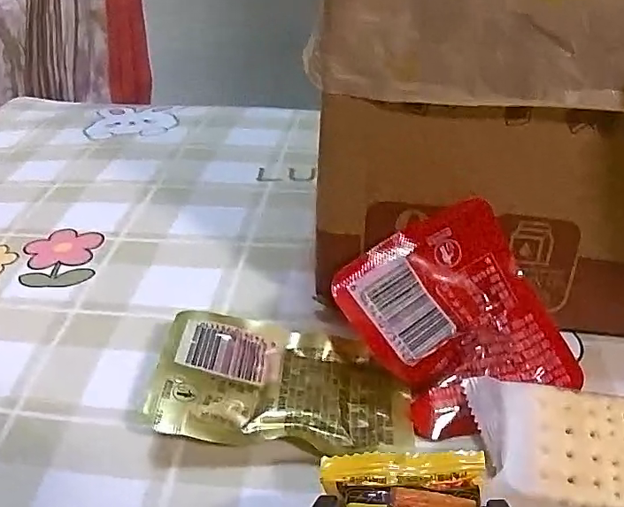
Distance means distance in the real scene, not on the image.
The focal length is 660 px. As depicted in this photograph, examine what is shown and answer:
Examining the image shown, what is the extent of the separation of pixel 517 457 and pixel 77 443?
0.455 feet

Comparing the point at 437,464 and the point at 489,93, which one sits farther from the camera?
the point at 489,93

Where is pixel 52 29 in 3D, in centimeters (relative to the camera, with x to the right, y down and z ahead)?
(-27.1, -23.7, 62.6)

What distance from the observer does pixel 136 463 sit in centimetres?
19.6

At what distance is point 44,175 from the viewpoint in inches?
15.23

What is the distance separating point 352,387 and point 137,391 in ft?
0.25

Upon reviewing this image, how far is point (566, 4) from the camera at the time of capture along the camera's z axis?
187 millimetres

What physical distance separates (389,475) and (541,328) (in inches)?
3.97

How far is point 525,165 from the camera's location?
21.8cm

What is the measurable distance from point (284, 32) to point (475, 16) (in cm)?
115.0

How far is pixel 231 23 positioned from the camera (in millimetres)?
1192

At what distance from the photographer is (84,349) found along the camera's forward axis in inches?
9.62

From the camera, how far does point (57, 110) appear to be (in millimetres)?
507

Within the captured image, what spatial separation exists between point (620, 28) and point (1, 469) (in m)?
0.24

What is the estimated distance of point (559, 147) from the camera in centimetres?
21.3

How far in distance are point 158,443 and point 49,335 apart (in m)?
0.08

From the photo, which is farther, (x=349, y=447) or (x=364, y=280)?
(x=364, y=280)

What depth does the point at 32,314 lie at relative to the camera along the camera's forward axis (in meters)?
0.26

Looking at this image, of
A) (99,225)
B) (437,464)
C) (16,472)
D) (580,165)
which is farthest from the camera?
(99,225)

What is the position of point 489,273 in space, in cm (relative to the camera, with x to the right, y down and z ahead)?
(6.2, 0.7, 22.8)

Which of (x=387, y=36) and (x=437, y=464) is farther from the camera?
(x=387, y=36)

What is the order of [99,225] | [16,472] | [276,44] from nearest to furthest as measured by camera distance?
[16,472] < [99,225] < [276,44]

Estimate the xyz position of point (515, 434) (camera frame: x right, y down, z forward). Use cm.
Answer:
(5.8, 5.1, 17.9)
